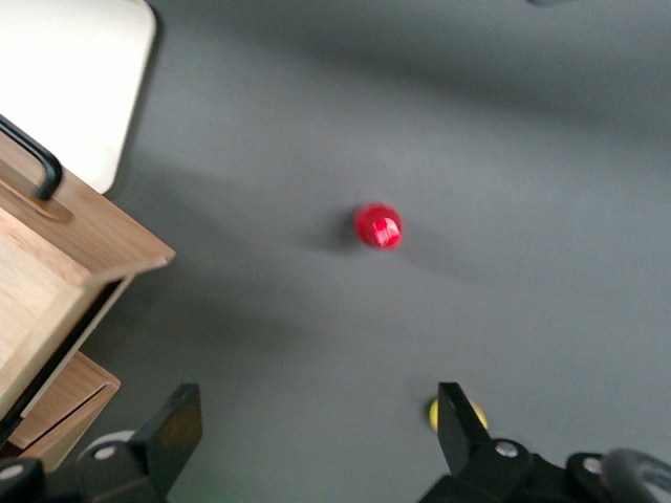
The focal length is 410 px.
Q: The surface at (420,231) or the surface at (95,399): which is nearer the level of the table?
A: the surface at (420,231)
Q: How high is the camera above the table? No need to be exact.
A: 569 mm
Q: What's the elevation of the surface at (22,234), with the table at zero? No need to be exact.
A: 308 mm
